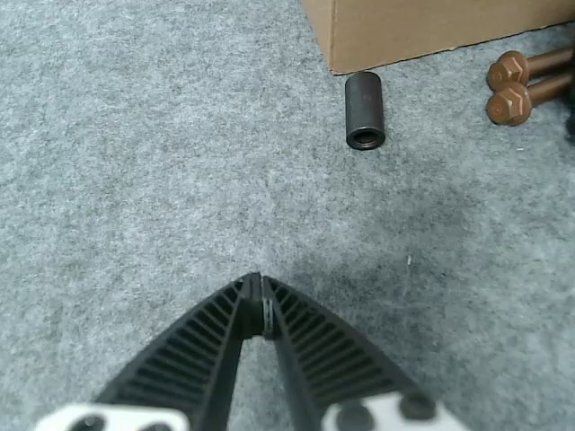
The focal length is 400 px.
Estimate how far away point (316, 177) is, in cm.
19.3
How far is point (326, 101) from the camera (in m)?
0.213
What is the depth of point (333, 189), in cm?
19.0
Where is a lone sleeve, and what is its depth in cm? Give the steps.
Pixel: (366, 109)
Opposite edges: (362, 71), (366, 149)
Size in the image = sqrt((366 - 362)^2 + (149 - 71)^2) = 78 px
Actual size: about 3.8 cm
Depth = focal length * actual size / size in the image = 400 * 3.8 / 78 = 19.5 cm
